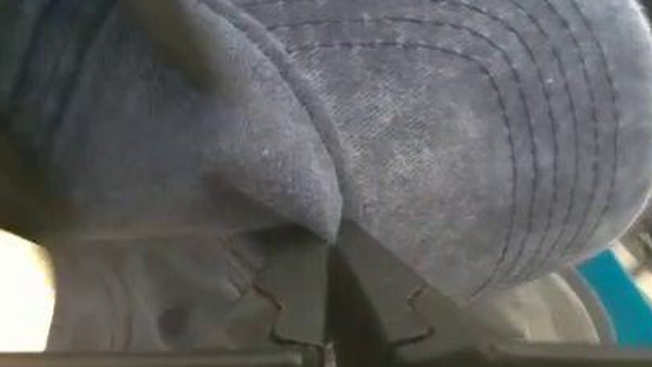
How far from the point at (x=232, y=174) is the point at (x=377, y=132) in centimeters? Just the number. 3.3
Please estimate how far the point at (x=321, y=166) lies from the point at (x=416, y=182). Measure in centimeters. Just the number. 2.5
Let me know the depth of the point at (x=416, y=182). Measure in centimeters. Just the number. 11.3
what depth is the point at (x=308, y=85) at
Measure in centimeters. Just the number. 9.9
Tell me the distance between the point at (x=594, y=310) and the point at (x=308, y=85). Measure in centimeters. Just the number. 27.4
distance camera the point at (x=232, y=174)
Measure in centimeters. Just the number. 9.0
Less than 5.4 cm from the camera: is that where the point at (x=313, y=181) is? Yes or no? no
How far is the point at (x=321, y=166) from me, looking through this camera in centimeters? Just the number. 9.8
